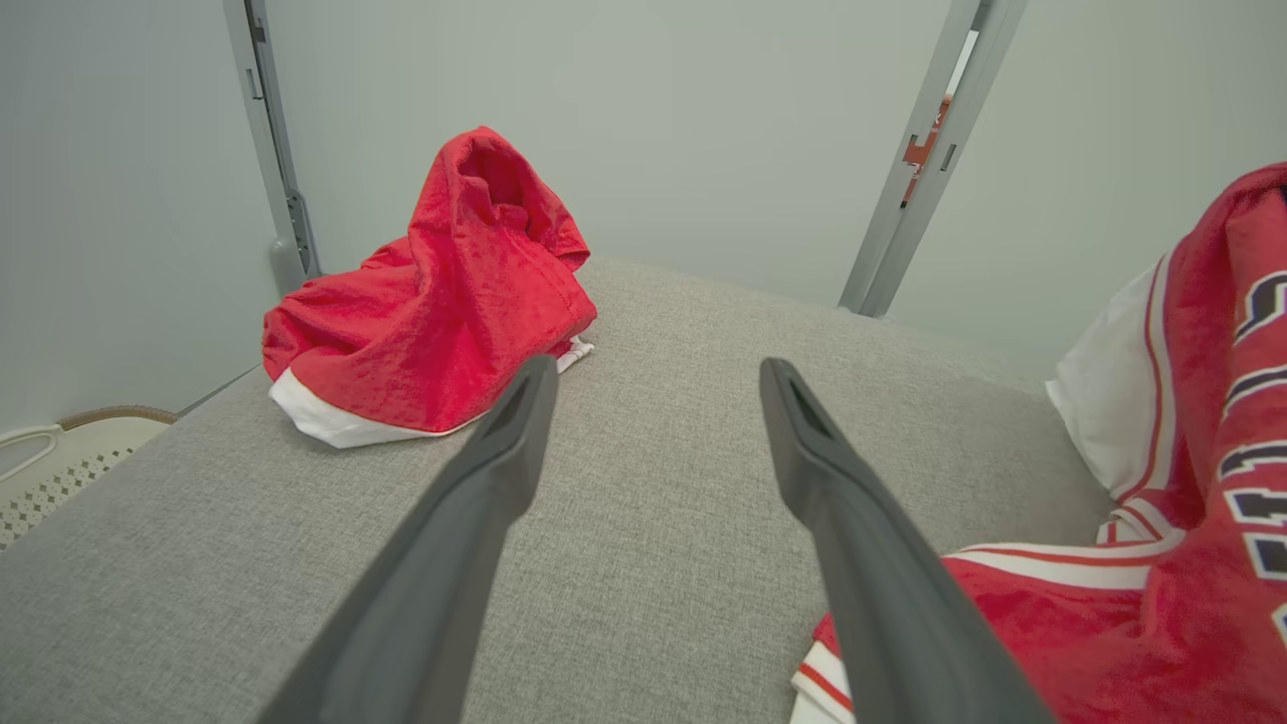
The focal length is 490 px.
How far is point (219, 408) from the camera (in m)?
0.271
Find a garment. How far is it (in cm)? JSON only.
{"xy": [404, 335], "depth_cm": 23.6}
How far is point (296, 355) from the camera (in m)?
0.259
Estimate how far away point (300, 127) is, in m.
0.799
